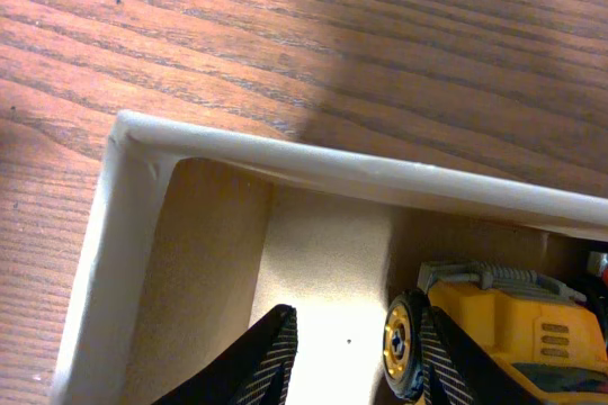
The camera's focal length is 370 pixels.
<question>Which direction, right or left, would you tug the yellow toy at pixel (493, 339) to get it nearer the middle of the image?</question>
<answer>Left</answer>
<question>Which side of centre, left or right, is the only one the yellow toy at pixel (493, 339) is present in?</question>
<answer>Right</answer>
